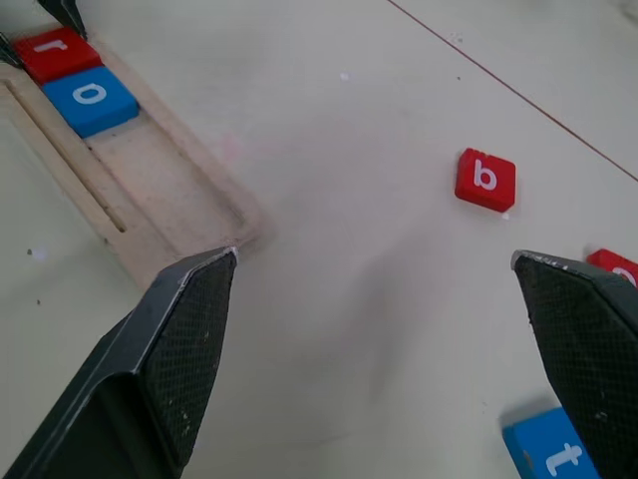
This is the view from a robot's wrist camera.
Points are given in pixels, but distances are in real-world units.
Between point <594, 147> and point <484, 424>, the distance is 202mm.
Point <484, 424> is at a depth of 152mm.
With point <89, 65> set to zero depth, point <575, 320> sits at -116mm.
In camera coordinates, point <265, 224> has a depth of 176mm.
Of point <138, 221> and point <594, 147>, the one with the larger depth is point <594, 147>.
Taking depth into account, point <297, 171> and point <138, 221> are 77mm apart.
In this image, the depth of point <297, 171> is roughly 195mm.
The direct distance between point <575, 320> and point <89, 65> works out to 223mm.
